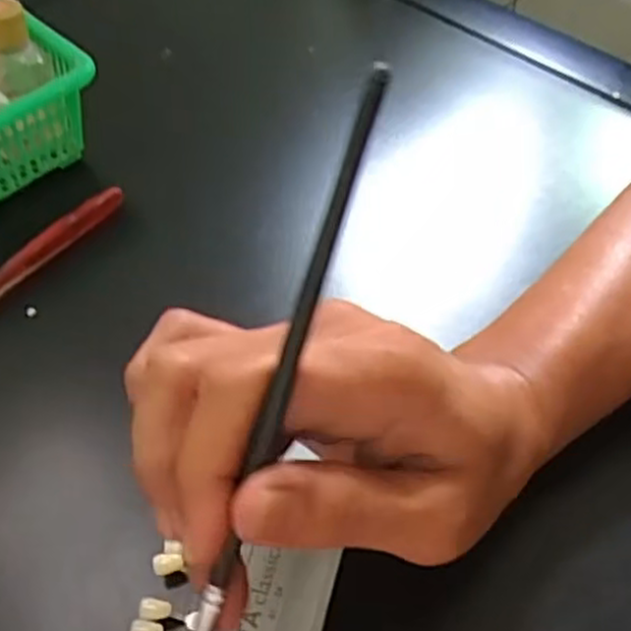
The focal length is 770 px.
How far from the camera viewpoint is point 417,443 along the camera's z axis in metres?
0.218

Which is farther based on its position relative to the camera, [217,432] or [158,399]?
[158,399]

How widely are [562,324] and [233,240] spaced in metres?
0.460

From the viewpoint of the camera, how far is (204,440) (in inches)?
7.54

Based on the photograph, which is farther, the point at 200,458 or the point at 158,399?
the point at 158,399

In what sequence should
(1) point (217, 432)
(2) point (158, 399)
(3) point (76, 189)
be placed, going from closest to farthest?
(1) point (217, 432) → (2) point (158, 399) → (3) point (76, 189)

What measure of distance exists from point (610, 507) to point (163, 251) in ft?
1.588

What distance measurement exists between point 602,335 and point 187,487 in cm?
17.0

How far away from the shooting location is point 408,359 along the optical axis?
0.210m

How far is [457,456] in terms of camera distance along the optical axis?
221 millimetres

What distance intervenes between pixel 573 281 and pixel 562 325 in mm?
24

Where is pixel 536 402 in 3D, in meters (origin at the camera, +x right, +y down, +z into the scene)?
(0.077, 0.032, 0.271)

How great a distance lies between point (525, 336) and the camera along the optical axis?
0.963 ft

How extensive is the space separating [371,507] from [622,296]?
0.475ft

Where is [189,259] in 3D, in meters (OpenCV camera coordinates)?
(-0.117, -0.047, 0.714)

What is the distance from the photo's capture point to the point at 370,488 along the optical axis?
0.206 metres

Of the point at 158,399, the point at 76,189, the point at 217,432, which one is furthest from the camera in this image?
the point at 76,189

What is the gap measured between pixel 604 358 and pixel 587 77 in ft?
0.782

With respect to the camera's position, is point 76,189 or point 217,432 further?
point 76,189

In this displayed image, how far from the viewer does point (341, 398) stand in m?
0.203

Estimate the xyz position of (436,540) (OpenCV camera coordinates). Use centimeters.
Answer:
(3.5, 6.5, 21.6)

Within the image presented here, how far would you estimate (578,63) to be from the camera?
47.2cm

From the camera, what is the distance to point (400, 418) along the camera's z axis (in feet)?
0.695
